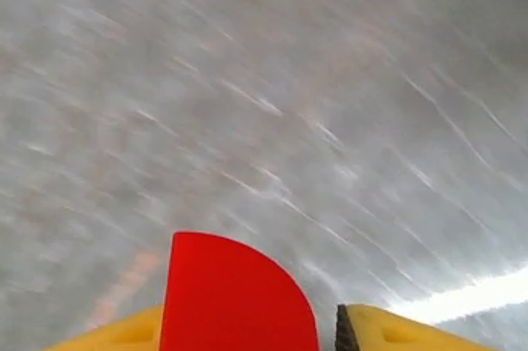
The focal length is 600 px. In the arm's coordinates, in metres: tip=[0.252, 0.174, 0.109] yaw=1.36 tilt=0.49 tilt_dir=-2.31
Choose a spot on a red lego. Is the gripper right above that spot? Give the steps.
Red lego: pixel (235, 344)
Going straight down, the gripper lands at: (404, 169)
Gap right in the picture ≈ 0.007 m (as if seen from straight overhead; perspective puts the point's pixel left of the landing spot)
Gap up in the picture ≈ 0.015 m (as if seen from straight overhead; perspective puts the point's pixel below the landing spot)
Picture right, in the arm's axes = (cos(yaw), sin(yaw)) = (cos(1.36), sin(1.36)) = (0.209, 0.978)
Picture up, in the arm's axes = (-sin(yaw), cos(yaw)) = (-0.978, 0.209)
Move = gap right × picture right + gap up × picture up = 0.007 × (0.209, 0.978) + 0.015 × (-0.978, 0.209) = (-0.013, 0.010) m
Goal = tip + move = (0.252, 0.174) + (-0.013, 0.010) = (0.239, 0.184) m
Length of the move = √((-0.013)² + 0.010²) = 0.016 m
Lined up (within 0.02 m)? 0.016 < 0.02, so yes
